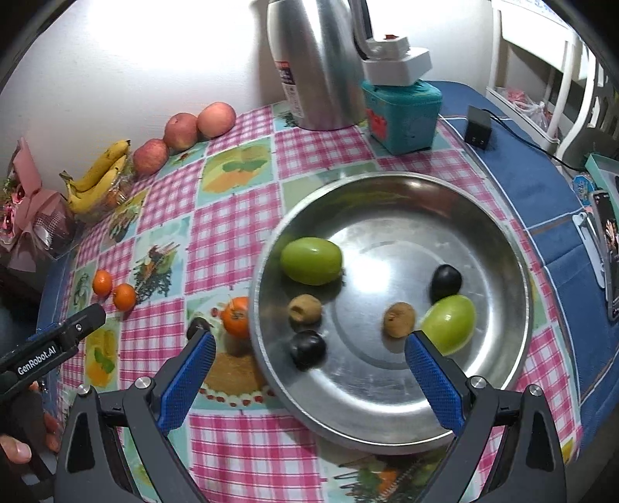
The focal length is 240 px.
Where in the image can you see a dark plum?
[198,324]

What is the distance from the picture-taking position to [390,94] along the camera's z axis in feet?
0.63

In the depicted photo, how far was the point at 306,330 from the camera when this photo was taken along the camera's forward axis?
0.19 m

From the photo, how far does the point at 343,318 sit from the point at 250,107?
0.44 meters

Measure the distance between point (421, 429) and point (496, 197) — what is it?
0.837 feet

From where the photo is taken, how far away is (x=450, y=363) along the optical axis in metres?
0.07

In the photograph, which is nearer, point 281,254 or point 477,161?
point 281,254

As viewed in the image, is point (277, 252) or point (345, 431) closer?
point (345, 431)

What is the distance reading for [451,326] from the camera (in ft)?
0.45

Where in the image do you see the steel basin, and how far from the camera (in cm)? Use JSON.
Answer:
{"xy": [391, 201], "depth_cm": 21.8}

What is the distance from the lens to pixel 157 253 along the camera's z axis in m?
0.28

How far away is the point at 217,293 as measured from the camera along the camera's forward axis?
0.750 ft

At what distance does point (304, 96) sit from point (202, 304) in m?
0.30

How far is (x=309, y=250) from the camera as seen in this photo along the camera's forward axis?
18.6 cm

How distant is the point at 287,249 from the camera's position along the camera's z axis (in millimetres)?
193

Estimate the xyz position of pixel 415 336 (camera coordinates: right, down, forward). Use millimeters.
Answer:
(50, 33, 99)

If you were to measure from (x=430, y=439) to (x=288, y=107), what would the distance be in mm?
505

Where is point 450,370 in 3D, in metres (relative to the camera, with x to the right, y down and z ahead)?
(0.053, 0.039, 0.071)

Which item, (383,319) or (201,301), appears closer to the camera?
(383,319)
